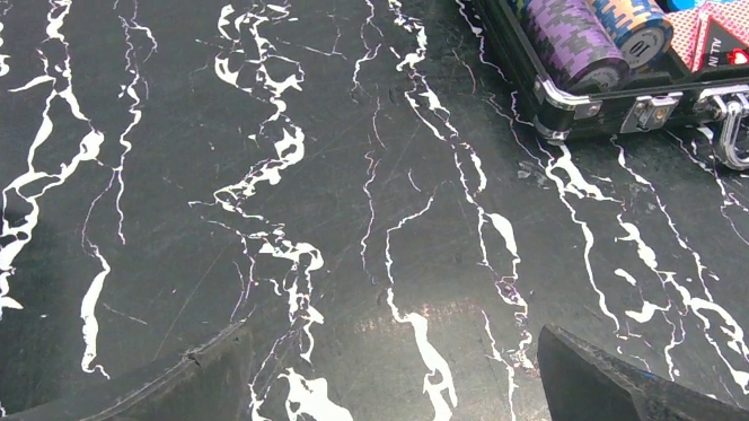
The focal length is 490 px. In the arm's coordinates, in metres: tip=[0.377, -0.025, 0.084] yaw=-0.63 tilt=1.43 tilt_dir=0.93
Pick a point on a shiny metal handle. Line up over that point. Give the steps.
Shiny metal handle: at (724, 102)
Spot straight below the gripper: (384, 400)
Offset right in the picture ~ 0.181 m
Offset up in the picture ~ 0.156 m
Picture right, in the arm's axes = (cos(yaw), sin(yaw)) = (cos(-0.63), sin(-0.63)) = (0.808, -0.589)
Picture up, in the arm's axes = (-sin(yaw), cos(yaw)) = (0.589, 0.808)
Move = offset right * picture right + offset up * picture up = 0.181 * (0.808, -0.589) + 0.156 * (0.589, 0.808) = (0.238, 0.019) m
Goal = tip + move = (0.377, -0.025) + (0.238, 0.019) = (0.615, -0.006) m
Distance to move = sqrt(0.238**2 + 0.019**2) = 0.239 m
Lined up already (within 0.02 m)? 0.239 >= 0.02, so no
